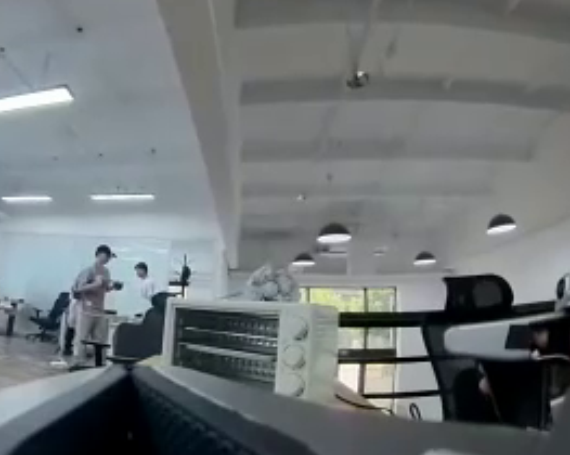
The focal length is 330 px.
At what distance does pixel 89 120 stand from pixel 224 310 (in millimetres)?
4547

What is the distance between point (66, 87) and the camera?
92.98 inches

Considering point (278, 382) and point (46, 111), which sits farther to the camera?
point (46, 111)

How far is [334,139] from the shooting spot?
17.856 feet

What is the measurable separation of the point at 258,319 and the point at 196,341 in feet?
0.698

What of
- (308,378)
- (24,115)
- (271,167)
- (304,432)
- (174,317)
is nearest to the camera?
(304,432)

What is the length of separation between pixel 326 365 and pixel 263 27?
308.0cm

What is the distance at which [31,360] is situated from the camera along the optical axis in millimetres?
3394

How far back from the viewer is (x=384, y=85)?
14.324 ft

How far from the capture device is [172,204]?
6.026 metres

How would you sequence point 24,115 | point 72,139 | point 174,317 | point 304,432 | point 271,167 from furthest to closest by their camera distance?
point 271,167, point 72,139, point 24,115, point 174,317, point 304,432

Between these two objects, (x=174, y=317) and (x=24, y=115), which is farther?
(x=24, y=115)

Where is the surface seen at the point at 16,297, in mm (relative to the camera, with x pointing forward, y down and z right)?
(4458, 1408, -4658)

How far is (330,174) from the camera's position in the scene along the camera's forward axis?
6.074 m

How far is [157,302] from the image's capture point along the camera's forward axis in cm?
237.9

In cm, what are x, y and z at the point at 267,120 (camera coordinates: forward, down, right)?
(477.3, -154.4, -18.8)

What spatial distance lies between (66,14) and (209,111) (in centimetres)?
209.5

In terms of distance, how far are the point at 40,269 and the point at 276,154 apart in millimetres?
4728

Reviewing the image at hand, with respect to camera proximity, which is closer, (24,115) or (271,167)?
(24,115)

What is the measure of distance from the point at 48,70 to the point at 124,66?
0.967 m

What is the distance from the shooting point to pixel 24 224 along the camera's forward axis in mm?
4807

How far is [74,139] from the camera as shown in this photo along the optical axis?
14.646 ft

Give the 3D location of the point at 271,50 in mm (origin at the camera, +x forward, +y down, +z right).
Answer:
(3488, -1929, -26)
